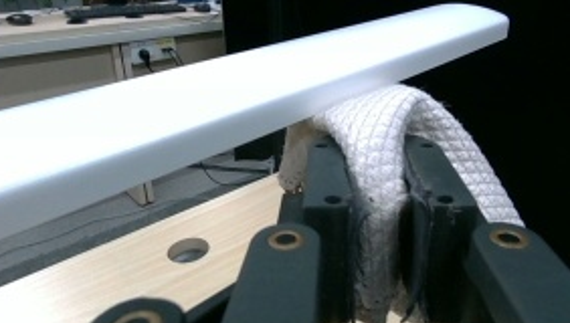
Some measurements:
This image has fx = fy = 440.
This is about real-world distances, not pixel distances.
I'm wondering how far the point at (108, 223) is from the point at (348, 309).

190.3 cm

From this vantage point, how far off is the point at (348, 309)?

8.3 cm

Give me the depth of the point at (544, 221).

108.0 cm

